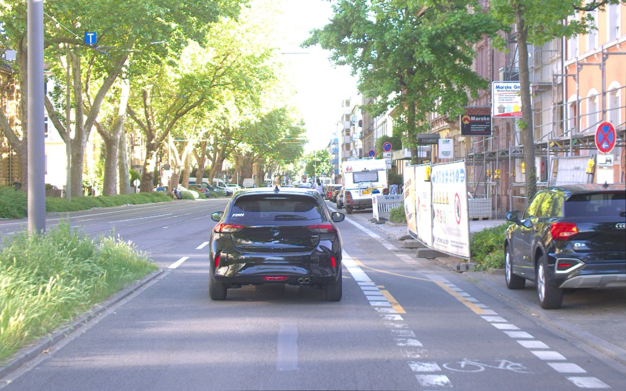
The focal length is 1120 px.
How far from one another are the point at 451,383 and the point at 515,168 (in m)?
39.3

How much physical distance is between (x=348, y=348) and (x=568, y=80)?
89.0 feet

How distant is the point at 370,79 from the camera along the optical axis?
137 feet

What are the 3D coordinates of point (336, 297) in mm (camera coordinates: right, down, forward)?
(314, 1287, 13629)

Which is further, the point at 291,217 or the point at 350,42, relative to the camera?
the point at 350,42

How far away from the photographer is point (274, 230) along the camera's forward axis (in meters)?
13.4

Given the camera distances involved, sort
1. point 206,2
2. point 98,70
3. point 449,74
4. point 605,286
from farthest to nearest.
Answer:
point 98,70 → point 206,2 → point 449,74 → point 605,286

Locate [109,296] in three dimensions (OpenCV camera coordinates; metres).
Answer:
(-2.50, 1.29, 13.86)

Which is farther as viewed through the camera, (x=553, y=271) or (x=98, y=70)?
(x=98, y=70)

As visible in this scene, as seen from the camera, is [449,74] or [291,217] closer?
[291,217]

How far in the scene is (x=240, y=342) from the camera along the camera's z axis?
10.7 m

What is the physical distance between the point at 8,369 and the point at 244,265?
16.6 ft

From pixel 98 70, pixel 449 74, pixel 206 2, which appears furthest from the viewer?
pixel 98 70

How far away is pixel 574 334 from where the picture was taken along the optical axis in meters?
12.0

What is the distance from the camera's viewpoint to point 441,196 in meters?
23.6

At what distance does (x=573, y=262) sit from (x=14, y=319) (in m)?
6.53

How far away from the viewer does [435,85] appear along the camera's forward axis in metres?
39.1

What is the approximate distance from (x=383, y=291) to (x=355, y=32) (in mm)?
24521

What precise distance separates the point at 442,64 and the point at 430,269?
1867 centimetres

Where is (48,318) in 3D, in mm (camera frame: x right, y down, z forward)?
(-2525, 1211, 10726)

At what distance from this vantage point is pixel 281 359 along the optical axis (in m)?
9.70

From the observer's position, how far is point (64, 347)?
10184mm

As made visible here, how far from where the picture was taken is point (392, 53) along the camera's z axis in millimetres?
38544
